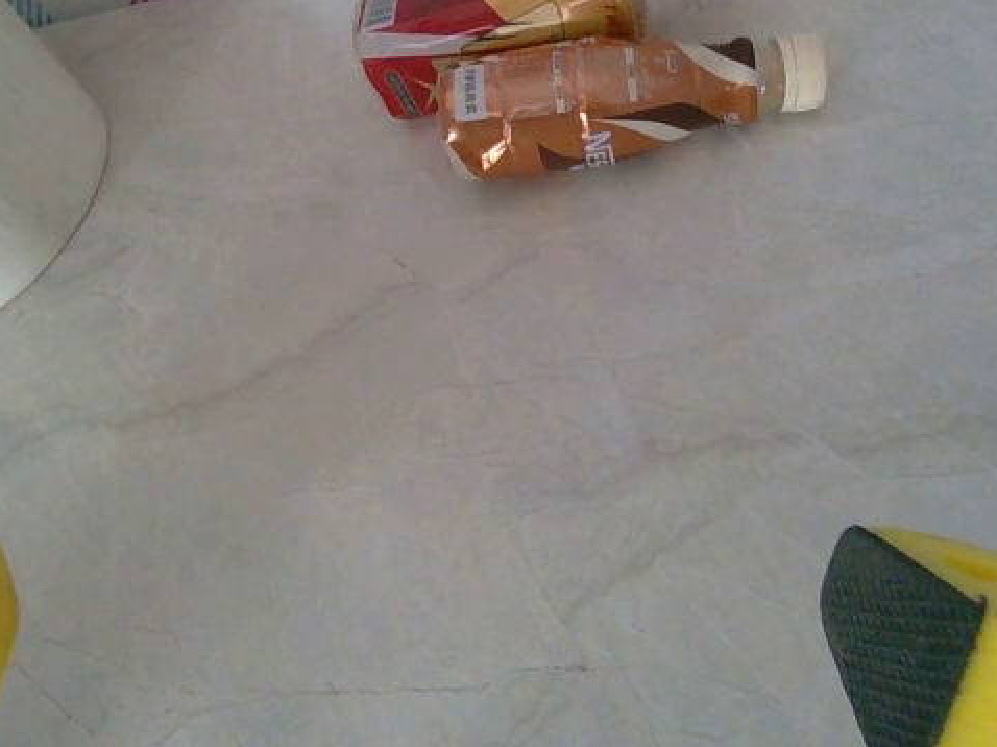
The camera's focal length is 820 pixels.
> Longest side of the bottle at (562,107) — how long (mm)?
Looks like 161 mm.
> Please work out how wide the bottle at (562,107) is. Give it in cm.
4.8 cm, roughly.
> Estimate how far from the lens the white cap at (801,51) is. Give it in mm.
The depth is 340 mm.
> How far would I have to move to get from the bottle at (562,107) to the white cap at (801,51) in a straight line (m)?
Straight line: 0.102 m.
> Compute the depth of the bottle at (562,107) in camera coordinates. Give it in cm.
Roughly 35.0 cm.
